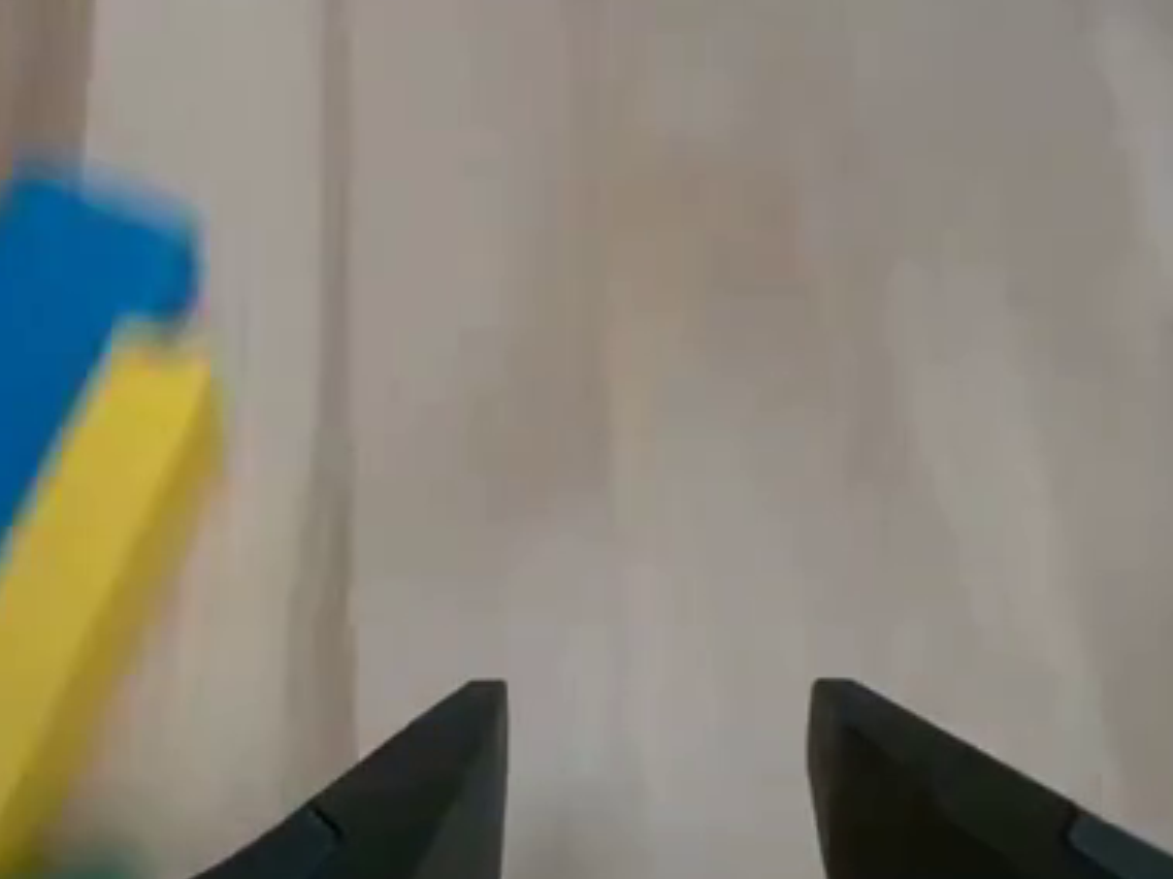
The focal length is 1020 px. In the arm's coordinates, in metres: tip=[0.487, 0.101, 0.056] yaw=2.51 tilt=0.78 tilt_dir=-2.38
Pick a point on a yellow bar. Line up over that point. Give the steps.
Yellow bar: pixel (47, 614)
Going straight down, the gripper lands at: (570, 803)
Offset right in the picture ≈ -0.075 m
Offset up in the picture ≈ 0.017 m
Picture right, in the arm's axes = (cos(yaw), sin(yaw)) = (cos(2.51), sin(2.51)) = (-0.807, 0.590)
Picture up, in the arm's axes = (-sin(yaw), cos(yaw)) = (-0.590, -0.807)
Move = offset right × picture right + offset up × picture up = -0.075 × (-0.807, 0.590) + 0.017 × (-0.590, -0.807) = (0.050, -0.058) m
New position = tip + move = (0.487, 0.101) + (0.050, -0.058) = (0.537, 0.043) m
Distance to move = √(0.050² + (-0.058)²) = 0.077 m
Lined up before the move (within 0.02 m)? 0.077 ≥ 0.02, so no
